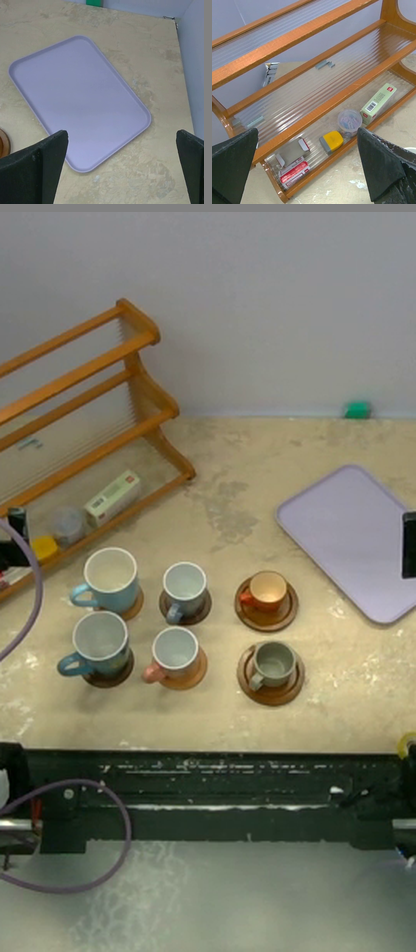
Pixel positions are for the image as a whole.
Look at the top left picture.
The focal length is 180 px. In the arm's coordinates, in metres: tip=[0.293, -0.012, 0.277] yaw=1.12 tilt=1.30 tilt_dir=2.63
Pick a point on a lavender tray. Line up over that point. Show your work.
Lavender tray: pixel (78, 98)
Where the gripper would land: (97, 169)
Error right in the picture ≈ -0.053 m
Error up in the picture ≈ 0.161 m
Picture right, in the arm's axes = (cos(yaw), sin(yaw)) = (cos(1.12), sin(1.12)) = (0.436, 0.900)
Picture up, in the arm's axes = (-sin(yaw), cos(yaw)) = (-0.900, 0.436)
Move = error right × picture right + error up × picture up = -0.053 × (0.436, 0.900) + 0.161 × (-0.900, 0.436) = (-0.168, 0.022) m
Target = tip + move = (0.293, -0.012) + (-0.168, 0.022) = (0.125, 0.010) m
Distance to move = √((-0.168)² + 0.022²) = 0.169 m
Already lined up (within 0.02 m)? 0.169 ≥ 0.02, so no
